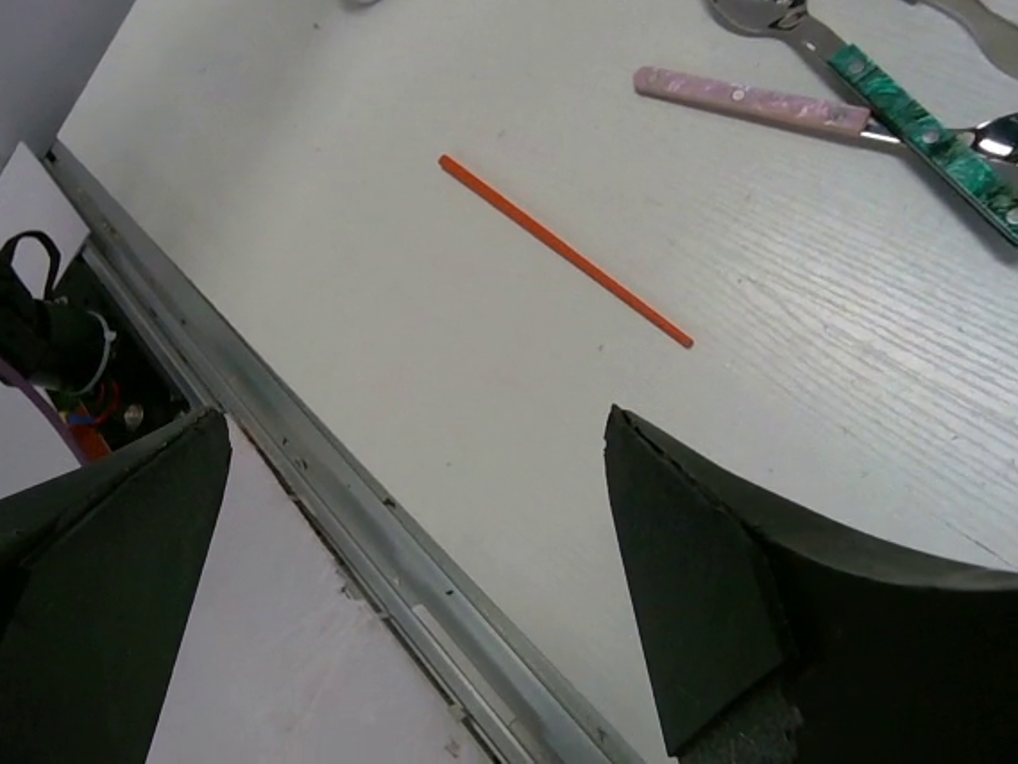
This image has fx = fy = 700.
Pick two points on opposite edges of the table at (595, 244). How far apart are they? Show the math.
Physical span ~ 30.8 cm
Endpoints: (362, 461), (797, 57)
Span in pixels = sqrt((797 - 362)**2 + (461 - 57)**2) = 594 px
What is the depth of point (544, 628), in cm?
33.3
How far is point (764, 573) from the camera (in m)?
0.08
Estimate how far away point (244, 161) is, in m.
0.52
